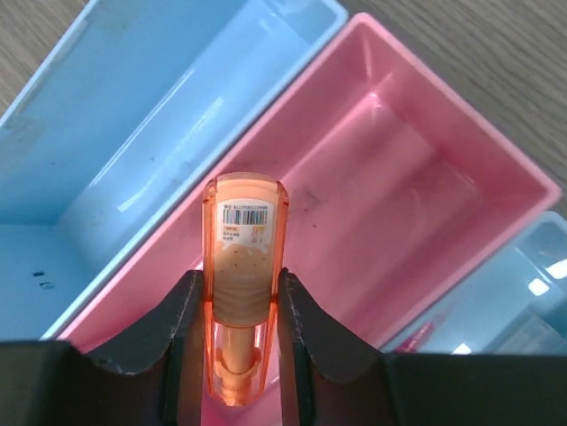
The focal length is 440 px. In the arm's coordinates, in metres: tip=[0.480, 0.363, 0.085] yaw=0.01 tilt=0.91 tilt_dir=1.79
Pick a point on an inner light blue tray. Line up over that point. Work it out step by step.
Inner light blue tray: at (184, 46)
Going straight down, the gripper lands at: (243, 281)
Error right in the image ≈ -0.040 m
Error up in the image ≈ 0.100 m
Image right, in the arm's axes = (cos(yaw), sin(yaw)) = (cos(0.01), sin(0.01)) = (1.000, 0.010)
Image up, in the arm's axes = (-sin(yaw), cos(yaw)) = (-0.010, 1.000)
Move = error right · image right + error up · image up = -0.040 · (1.000, 0.010) + 0.100 · (-0.010, 1.000) = (-0.041, 0.100) m
New position = tip + move = (0.480, 0.363) + (-0.041, 0.100) = (0.439, 0.463) m
Distance to move = √((-0.041)² + 0.100²) = 0.108 m
Lined up before the move (within 0.02 m)? 0.108 ≥ 0.02, so no
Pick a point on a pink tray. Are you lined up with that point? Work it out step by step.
Pink tray: at (409, 189)
Going straight down, the gripper lands at: (243, 281)
Error right in the image ≈ 0.057 m
Error up in the image ≈ 0.035 m
Image right, in the arm's axes = (cos(yaw), sin(yaw)) = (cos(0.01), sin(0.01)) = (1.000, 0.010)
Image up, in the arm's axes = (-sin(yaw), cos(yaw)) = (-0.010, 1.000)
Move = error right · image right + error up · image up = 0.057 · (1.000, 0.010) + 0.035 · (-0.010, 1.000) = (0.057, 0.036) m
New position = tip + move = (0.480, 0.363) + (0.057, 0.036) = (0.537, 0.399) m
Distance to move = √(0.057² + 0.036²) = 0.067 m
Lined up (within 0.02 m)? 0.067 ≥ 0.02, so no
